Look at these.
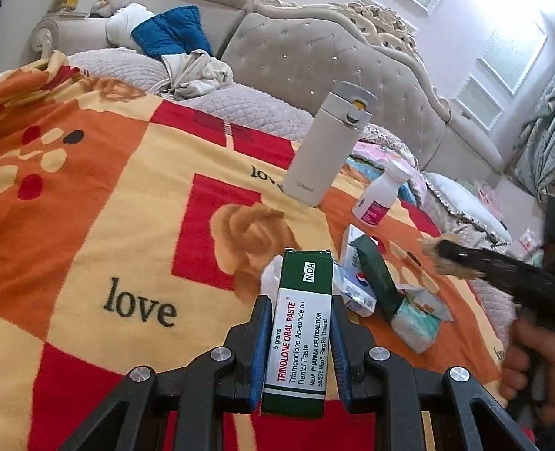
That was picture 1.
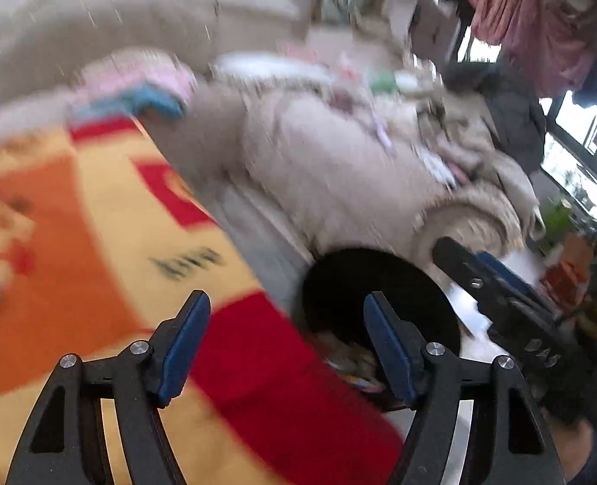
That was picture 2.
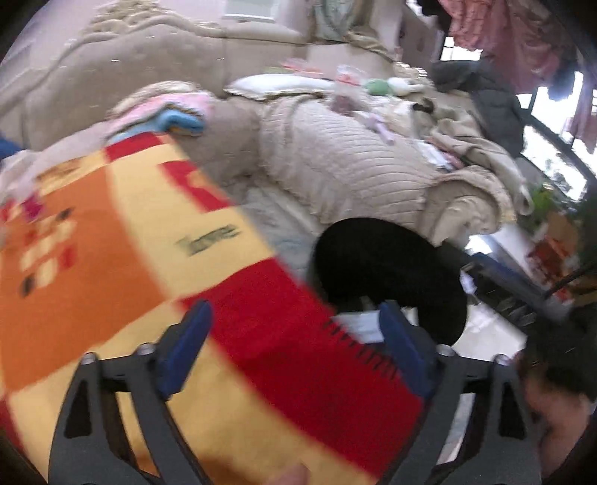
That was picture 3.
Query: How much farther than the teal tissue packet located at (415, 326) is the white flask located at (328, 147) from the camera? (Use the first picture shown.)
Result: 8.5 cm
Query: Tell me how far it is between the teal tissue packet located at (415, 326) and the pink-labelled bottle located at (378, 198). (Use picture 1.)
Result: 20.7 cm
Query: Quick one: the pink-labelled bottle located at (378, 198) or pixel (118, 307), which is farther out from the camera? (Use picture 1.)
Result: the pink-labelled bottle located at (378, 198)
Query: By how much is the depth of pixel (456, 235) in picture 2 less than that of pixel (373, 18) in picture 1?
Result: 65.7 cm
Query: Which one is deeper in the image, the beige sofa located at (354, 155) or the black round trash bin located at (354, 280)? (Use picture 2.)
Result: the beige sofa
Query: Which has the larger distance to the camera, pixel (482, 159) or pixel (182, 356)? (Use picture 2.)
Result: pixel (482, 159)
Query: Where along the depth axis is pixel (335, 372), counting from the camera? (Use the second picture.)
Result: 19.0 cm
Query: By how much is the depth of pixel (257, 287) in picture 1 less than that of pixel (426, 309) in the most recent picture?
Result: 5.2 cm
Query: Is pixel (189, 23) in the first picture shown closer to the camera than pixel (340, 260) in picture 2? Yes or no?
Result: no
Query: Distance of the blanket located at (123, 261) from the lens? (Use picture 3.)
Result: 16.9 cm
